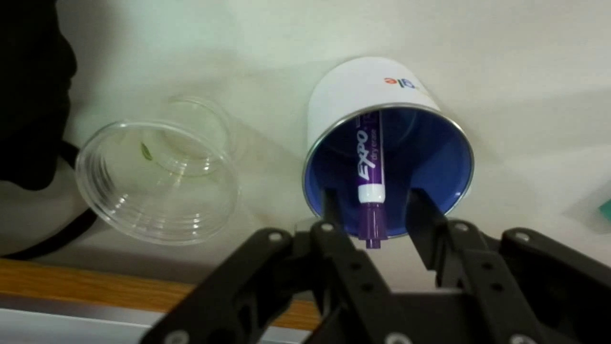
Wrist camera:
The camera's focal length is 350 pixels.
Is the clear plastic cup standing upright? No, it's on its side.
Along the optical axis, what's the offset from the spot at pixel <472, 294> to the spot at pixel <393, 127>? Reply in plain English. The spot at pixel <393, 127> is farther by 18.2 cm.
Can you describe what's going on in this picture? A black robot gripper reaches in from the bottom of the view over a pale surface. In front of it, a purple Expo marker rests inside a white container with a blue interior, and a clear plastic cup lies to the left. A dark object with a black cord is at the left edge, and a wood-coloured strip runs along the bottom.
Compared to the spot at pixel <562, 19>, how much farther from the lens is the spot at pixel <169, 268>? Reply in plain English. 13.7 cm farther.
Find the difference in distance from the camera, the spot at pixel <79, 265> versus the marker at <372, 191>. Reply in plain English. It's 13.3 cm farther away.
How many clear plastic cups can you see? One.
